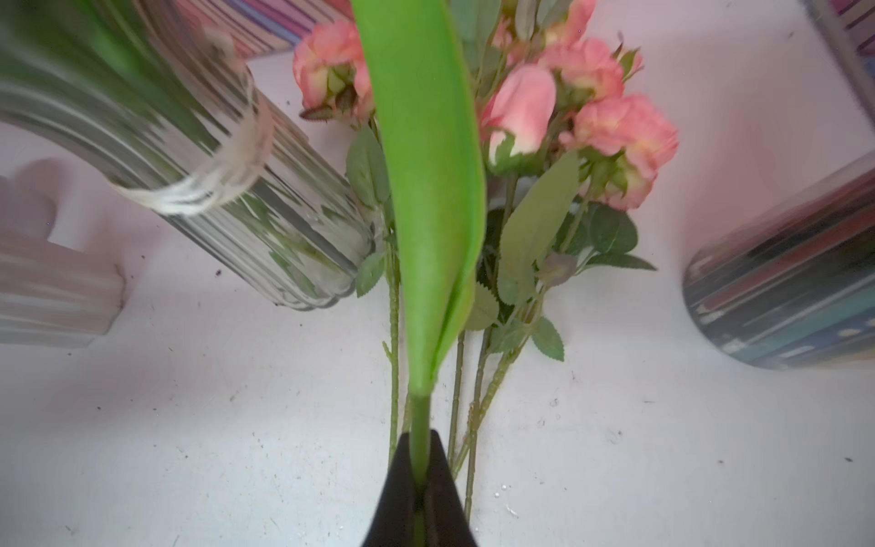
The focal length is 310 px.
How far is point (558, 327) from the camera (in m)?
0.225
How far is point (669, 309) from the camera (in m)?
0.216
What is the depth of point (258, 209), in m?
0.160
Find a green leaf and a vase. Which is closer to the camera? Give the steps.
Green leaf: at (545, 335), depth ~ 20.8 cm
Vase: at (116, 82), depth ~ 9.3 cm
Depths: 9.3 < 20.8
Closer to the camera: vase
